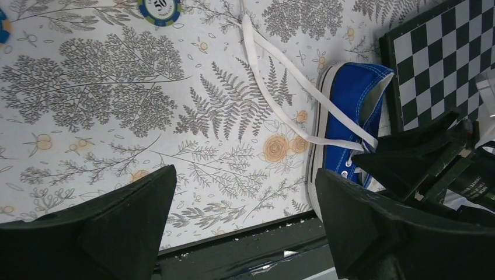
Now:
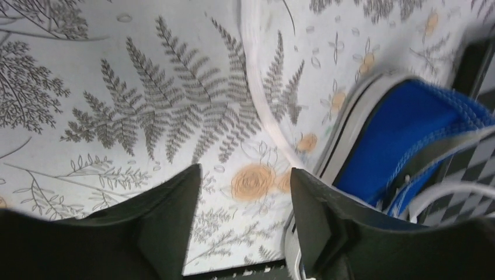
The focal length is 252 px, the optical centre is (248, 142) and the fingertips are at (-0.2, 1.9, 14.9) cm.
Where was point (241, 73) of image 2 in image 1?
[255, 81]
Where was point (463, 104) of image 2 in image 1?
[373, 68]
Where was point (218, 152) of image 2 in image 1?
[251, 129]
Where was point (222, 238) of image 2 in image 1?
[265, 193]
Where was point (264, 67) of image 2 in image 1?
[266, 76]
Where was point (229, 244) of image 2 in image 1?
[271, 198]
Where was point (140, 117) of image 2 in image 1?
[209, 114]
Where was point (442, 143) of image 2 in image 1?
[376, 90]
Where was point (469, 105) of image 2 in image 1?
[376, 67]
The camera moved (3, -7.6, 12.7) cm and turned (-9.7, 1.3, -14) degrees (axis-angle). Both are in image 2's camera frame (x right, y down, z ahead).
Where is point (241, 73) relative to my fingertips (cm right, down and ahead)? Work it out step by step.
Same point in image 1: (255, 81)
Lens distortion: small
With the camera's turn undone = (255, 81) rotated by (9.7, -1.3, 14) degrees = (270, 37)
Parallax in y = 37 - 73 = -36 px
Pixels from centre = 37 - 142 = -105 px
Depth = (focal length × move down - pixels from centre × move ahead) / parallax = (252 × (-7.6) - (-105) × 12.7) / (-36) = (-1915.2 - (-1333.5)) / (-36) = -581.7 / (-36) = 16.2 cm
Right of the camera = (x - centre x) × depth / focal length = (241 - 248) × 16.2 / 252 = -0.4 cm
Down from the camera = (y - centre y) × depth / focal length = (73 - 142) × 16.2 / 252 = -4.4 cm
From the fingertips = (right, down, depth) - fingertips = (-0.4, -4.4, 16.2) - (-0.2, 1.9, 14.9) = (-0.2, -6.3, 1.3) cm
Between the fingers? no
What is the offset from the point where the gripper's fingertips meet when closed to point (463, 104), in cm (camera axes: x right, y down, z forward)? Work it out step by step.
Same point in image 1: (373, 68)
Lens distortion: small
With the camera's turn undone = (373, 68) rotated by (9.7, -1.3, 14) degrees = (393, 55)
Parallax in x = 393 - 463 = -70 px
Pixels from centre = 393 - 248 = 145 px
Depth = (focal length × move right - pixels from centre × move ahead) / parallax = (252 × 3 - 145 × 12.7) / (-70) = (756 - 1841.5) / (-70) = -1085.5 / (-70) = 15.5 cm
Right of the camera ≈ 13.4 cm
Down from the camera ≈ -2.4 cm
From the fingertips = (right, down, depth) - fingertips = (13.4, -2.4, 15.5) - (-0.2, 1.9, 14.9) = (13.6, -4.3, 0.6) cm
Between the fingers? no
